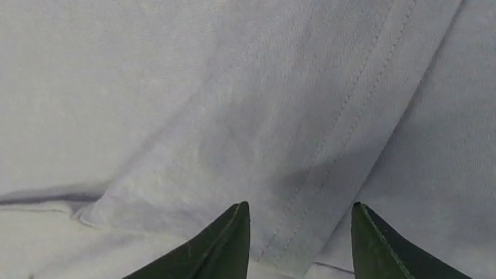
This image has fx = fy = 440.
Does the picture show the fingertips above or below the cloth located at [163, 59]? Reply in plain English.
In the picture, the fingertips are below the cloth located at [163, 59].

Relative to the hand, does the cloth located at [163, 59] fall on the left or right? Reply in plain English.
Relative to the end effector, the cloth located at [163, 59] falls on the left.

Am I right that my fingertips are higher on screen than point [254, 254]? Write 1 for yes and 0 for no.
1.

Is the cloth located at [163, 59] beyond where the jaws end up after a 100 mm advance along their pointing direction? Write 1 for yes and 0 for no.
0

